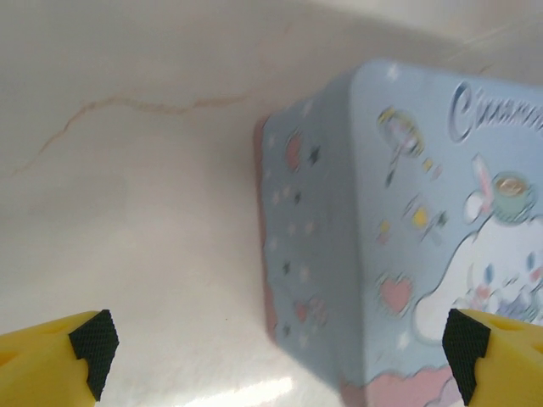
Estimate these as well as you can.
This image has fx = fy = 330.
So how far away from us is the spot at column 310, row 375 in this picture?
A) 4.3 inches B) 2.6 inches C) 7.4 inches
C
Measure the spot at column 181, row 128 to the spot at column 310, row 375, straight line.
A) 12.0 inches B) 5.9 inches C) 8.4 inches
B
please estimate depth for the spot at column 179, row 167
A) 12.1 inches B) 8.5 inches C) 6.0 inches D) 4.2 inches
C
Tell me the distance between the camera and the spot at column 54, row 182.
A) 22.9 inches B) 5.1 inches C) 10.8 inches
B
